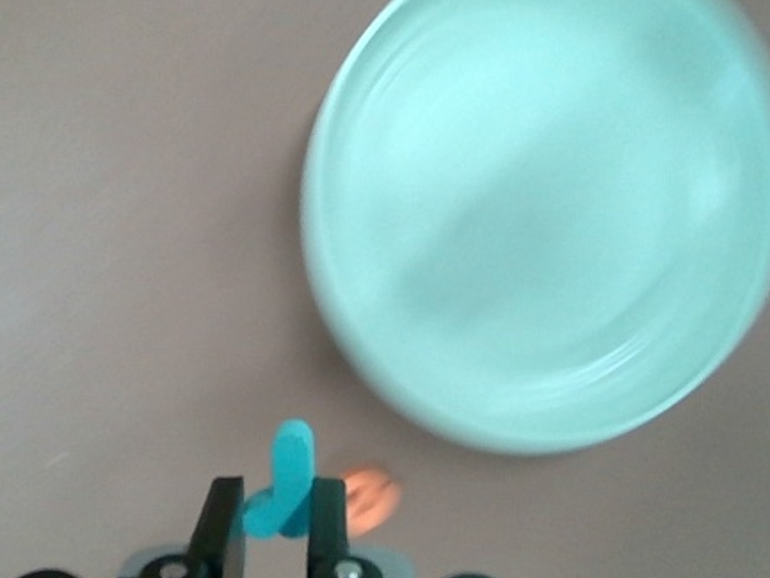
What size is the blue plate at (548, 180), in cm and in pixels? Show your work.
Real span ~ 19.7 cm
Edge pixels: (378, 19), (721, 362)
Apparent span = sqrt((721 - 378)**2 + (362 - 19)**2) = 485 px
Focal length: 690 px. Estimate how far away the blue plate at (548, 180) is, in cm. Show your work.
Distance = focal length * real span / apparent span = 690 * 19.7 / 485 = 28.0 cm
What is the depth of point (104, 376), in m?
0.274
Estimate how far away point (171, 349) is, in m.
0.276
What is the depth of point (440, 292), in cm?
28.5
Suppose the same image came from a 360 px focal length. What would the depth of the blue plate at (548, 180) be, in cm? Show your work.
Distance = focal length * real span / apparent span = 360 * 19.7 / 485 = 14.6 cm
